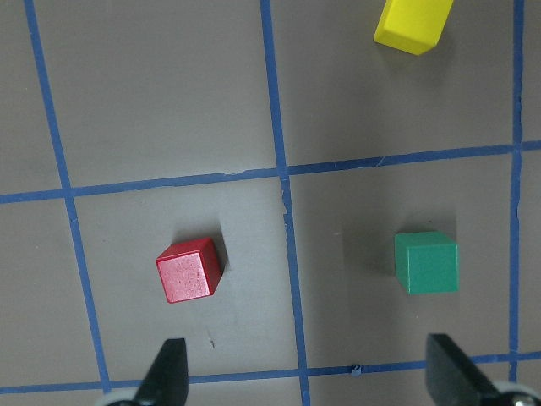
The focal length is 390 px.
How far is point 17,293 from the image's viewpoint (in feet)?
1.51

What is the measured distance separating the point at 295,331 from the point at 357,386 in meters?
0.10

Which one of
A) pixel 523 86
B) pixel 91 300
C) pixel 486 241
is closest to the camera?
pixel 523 86

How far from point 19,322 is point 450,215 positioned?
513mm

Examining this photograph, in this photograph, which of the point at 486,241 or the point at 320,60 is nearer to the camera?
the point at 320,60

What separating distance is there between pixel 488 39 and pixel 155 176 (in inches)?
14.47

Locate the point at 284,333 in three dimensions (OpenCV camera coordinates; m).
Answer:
(0.013, 0.150, 0.454)

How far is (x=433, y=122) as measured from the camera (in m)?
0.40

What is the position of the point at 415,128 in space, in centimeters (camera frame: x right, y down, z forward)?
(14.7, -7.8, 40.4)

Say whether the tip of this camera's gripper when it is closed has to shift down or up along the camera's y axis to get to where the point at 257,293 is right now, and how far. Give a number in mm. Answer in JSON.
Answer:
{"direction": "down", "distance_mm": 43}

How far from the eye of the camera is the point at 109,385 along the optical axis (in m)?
0.48

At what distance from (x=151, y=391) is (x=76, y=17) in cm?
41.3

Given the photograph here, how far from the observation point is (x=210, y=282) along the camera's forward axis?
0.40 metres

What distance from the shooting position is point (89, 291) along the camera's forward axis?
0.46 metres

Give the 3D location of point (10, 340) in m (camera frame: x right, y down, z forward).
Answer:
(-0.318, 0.165, 0.473)

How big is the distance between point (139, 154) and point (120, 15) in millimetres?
141

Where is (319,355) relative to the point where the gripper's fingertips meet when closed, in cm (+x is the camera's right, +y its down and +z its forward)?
(4.2, 11.9, 29.7)

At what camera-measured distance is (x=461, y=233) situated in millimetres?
422

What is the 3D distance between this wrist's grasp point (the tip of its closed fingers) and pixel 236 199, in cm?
28.0

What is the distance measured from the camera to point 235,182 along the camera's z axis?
424 millimetres

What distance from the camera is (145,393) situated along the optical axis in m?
0.11

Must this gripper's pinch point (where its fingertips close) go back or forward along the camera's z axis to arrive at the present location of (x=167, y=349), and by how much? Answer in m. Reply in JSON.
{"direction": "back", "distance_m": 0.025}

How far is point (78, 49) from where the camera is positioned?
406 millimetres

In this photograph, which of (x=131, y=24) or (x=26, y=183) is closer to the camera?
(x=131, y=24)

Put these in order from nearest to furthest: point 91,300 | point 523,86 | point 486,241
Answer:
point 523,86, point 486,241, point 91,300

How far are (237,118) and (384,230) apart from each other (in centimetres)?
19.7
